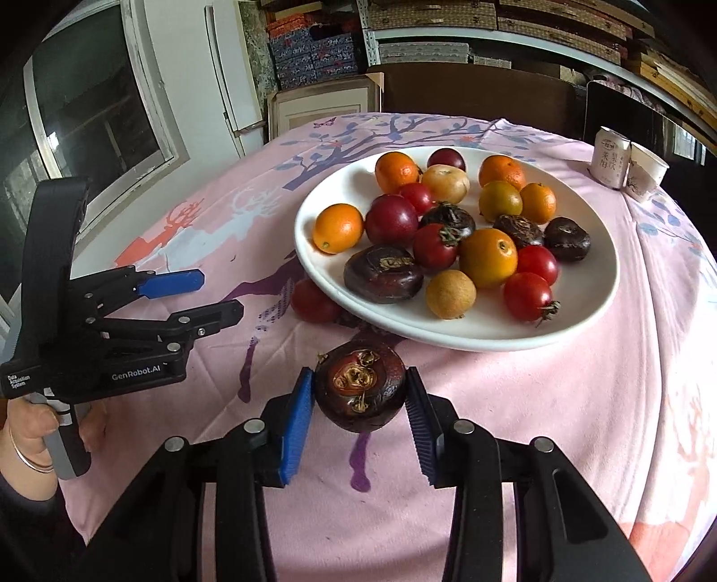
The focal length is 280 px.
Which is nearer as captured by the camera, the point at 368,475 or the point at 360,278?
the point at 368,475

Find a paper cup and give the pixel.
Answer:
(645, 172)

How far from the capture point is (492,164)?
8.33 inches

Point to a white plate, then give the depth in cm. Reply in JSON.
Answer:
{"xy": [596, 304], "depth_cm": 11.4}

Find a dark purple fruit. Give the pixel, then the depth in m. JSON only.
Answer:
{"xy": [360, 388], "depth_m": 0.107}

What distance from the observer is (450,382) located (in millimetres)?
139

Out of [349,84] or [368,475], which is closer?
[368,475]

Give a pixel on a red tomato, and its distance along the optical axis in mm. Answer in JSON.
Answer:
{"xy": [312, 302], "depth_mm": 166}

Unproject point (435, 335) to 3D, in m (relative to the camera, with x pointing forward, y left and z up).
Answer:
(0.118, -0.033, -0.013)

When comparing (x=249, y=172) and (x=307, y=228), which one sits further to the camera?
(x=249, y=172)

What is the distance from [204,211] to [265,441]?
0.36 meters

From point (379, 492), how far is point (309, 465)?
37 mm

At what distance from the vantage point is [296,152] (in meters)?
0.42

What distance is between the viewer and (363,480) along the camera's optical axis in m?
0.11

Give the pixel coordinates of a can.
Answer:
(611, 156)

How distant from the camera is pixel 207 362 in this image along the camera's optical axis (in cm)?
17.0

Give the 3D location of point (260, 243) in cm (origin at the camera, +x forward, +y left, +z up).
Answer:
(25.3, 9.8, 6.0)

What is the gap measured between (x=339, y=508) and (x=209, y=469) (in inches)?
2.80

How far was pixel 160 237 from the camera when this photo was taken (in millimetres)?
302

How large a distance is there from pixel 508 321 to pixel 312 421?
12.4cm

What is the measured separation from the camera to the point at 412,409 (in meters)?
0.10

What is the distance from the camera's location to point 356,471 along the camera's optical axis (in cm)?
11.6
